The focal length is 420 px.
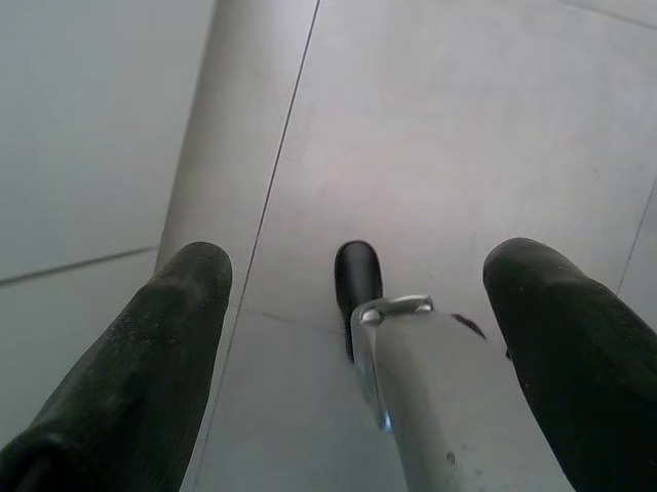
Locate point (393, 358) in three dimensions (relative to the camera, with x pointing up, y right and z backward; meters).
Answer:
(-0.070, 0.038, -0.257)

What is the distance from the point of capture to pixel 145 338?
0.064 m

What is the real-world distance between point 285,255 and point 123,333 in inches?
22.84

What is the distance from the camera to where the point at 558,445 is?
73mm

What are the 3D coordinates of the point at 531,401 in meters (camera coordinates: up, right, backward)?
(-0.031, 0.039, -0.083)

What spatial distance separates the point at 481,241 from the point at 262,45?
1.441 feet

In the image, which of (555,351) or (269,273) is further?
(269,273)

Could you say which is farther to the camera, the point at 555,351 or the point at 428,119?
the point at 428,119

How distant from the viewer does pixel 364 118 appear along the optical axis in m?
0.622

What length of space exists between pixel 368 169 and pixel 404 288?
191 mm

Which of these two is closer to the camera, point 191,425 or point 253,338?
point 191,425

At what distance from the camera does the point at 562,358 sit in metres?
0.072

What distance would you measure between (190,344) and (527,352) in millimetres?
64

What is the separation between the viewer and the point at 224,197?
635 mm

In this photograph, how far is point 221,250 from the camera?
10.6 cm

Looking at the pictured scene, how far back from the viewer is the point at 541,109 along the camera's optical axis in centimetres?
62.6

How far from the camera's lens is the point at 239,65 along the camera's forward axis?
61.2 centimetres

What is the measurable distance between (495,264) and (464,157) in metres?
0.568

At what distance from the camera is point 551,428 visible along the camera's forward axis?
0.246 feet

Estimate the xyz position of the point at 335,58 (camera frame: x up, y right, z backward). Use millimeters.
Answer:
(273, 4, -613)

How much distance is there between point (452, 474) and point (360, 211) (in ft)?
1.660
